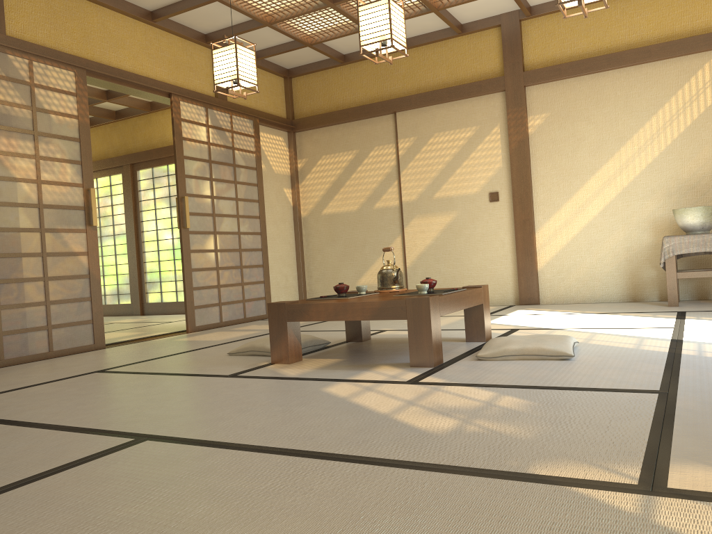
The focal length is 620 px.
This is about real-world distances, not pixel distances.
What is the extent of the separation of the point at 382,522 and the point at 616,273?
208 inches

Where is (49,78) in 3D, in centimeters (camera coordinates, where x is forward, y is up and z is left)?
(470, 144, 233)

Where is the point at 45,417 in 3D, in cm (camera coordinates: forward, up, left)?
(252, -62, 127)

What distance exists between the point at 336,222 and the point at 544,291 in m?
2.58

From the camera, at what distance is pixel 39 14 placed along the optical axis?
4769 mm

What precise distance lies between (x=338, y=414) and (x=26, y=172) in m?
3.47

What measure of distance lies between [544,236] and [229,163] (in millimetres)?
3341

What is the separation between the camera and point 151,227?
894cm

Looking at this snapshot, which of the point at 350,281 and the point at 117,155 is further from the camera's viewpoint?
the point at 117,155

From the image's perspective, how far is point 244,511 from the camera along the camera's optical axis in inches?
54.9

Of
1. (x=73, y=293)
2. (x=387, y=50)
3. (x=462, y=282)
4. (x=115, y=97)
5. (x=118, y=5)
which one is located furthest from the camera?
(x=115, y=97)

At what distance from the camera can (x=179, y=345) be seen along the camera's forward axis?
4.77 metres

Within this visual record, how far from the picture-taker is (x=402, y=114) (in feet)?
22.9

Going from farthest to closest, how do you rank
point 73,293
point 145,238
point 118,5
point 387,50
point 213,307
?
1. point 145,238
2. point 213,307
3. point 118,5
4. point 73,293
5. point 387,50

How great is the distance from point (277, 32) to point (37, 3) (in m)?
2.35

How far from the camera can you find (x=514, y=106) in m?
6.28

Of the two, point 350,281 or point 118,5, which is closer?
point 118,5

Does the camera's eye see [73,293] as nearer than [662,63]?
Yes

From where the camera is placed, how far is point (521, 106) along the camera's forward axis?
20.5 ft

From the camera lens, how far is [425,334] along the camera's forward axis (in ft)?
10.1

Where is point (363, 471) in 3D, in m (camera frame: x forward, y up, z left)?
(1.60, -0.53, -0.02)

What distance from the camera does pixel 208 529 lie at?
51.5 inches

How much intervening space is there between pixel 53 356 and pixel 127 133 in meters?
5.33
